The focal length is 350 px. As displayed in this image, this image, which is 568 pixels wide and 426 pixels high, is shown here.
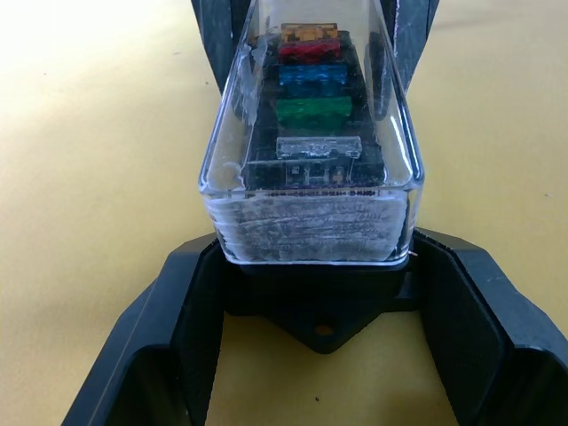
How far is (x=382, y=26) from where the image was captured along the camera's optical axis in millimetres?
95

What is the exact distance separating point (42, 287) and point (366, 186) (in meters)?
0.102

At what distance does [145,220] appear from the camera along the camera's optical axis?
4.66 inches

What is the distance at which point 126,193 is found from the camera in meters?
0.127

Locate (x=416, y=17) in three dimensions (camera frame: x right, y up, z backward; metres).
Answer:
(0.037, 0.054, -0.096)

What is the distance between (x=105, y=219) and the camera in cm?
12.1

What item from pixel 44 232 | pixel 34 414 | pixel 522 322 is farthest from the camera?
pixel 44 232

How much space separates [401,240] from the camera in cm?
6.8

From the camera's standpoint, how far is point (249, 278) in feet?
0.252

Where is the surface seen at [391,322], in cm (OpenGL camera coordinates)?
(2.8, -2.8, -9.0)

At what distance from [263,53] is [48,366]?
10.1 centimetres

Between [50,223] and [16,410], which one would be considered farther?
[50,223]

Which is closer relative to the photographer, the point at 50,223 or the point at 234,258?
the point at 234,258

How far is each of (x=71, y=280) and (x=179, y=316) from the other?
0.216ft

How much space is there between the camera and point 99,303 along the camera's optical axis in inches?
3.94

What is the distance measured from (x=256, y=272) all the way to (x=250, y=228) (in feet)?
0.041

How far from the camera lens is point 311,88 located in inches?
3.52

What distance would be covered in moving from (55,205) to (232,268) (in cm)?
8.6

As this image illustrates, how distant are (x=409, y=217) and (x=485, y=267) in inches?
0.74

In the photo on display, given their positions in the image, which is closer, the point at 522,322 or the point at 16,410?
the point at 522,322

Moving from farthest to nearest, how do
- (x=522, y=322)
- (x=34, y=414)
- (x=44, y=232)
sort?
(x=44, y=232), (x=34, y=414), (x=522, y=322)

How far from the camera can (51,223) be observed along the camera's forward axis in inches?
4.79

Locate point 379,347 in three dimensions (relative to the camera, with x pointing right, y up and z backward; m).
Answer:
(0.024, -0.034, -0.088)
